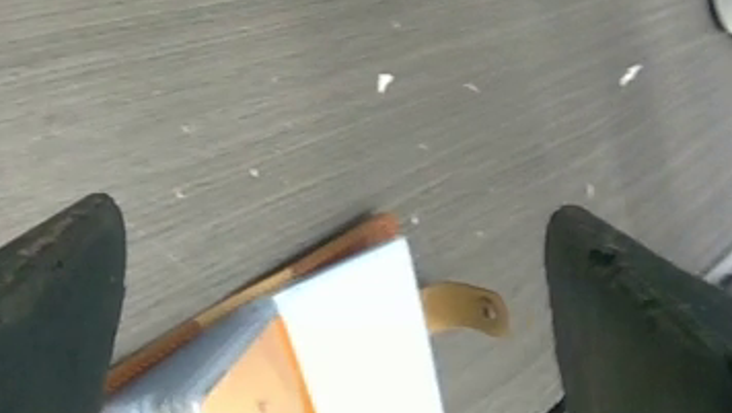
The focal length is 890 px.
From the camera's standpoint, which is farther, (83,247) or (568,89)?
(568,89)

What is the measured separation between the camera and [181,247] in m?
0.306

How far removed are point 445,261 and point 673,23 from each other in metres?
0.294

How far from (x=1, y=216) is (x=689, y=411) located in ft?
0.720

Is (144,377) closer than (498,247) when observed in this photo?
Yes

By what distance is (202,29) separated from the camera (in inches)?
12.17

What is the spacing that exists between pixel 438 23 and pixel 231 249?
156 millimetres

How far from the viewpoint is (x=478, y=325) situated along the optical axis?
1.274 ft

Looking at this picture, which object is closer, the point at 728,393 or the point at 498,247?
the point at 728,393

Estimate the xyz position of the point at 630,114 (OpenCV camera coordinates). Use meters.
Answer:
(0.164, -0.058, 0.551)

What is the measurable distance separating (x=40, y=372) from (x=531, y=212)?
383mm

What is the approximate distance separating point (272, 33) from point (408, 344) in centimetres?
13.4

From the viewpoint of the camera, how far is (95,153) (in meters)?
0.280

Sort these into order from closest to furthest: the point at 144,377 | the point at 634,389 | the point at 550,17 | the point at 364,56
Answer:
1. the point at 634,389
2. the point at 144,377
3. the point at 364,56
4. the point at 550,17

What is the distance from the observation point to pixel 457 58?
16.53 inches

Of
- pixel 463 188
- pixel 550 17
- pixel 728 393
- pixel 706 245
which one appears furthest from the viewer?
pixel 706 245

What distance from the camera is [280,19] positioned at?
0.336 metres

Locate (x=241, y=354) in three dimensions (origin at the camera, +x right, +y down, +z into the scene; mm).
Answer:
(-41, 48, 300)

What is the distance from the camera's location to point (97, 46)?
0.279 metres

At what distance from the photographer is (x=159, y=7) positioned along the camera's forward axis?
0.296 metres

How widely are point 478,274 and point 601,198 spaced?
0.420ft

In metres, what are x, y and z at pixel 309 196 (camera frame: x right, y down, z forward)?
(-0.022, -0.005, 0.350)

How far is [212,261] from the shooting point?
317 millimetres
